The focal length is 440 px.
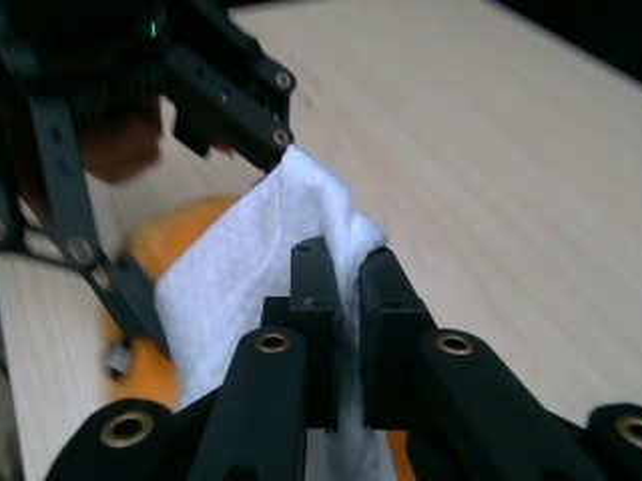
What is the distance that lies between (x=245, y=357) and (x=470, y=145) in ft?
1.164

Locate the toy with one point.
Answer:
[171,235]

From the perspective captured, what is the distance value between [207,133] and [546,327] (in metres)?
0.226

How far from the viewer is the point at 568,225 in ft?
1.069

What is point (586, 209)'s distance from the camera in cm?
34.0

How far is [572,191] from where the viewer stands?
352 mm

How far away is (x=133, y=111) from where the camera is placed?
159 mm

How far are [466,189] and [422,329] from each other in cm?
28.6

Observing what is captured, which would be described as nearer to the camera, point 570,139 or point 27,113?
point 27,113

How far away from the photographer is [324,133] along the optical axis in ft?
1.202

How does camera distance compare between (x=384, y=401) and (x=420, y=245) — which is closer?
(x=384, y=401)

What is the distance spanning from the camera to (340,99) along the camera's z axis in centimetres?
40.2

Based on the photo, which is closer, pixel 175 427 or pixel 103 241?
pixel 175 427

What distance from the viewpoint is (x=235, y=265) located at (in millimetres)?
120

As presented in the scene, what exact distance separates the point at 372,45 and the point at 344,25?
5.2cm

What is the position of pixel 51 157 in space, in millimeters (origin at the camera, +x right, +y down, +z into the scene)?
(-77, -24, 119)

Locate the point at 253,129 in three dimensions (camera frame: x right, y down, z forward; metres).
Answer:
(-0.023, -0.038, 0.147)

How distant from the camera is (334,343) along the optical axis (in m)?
0.075
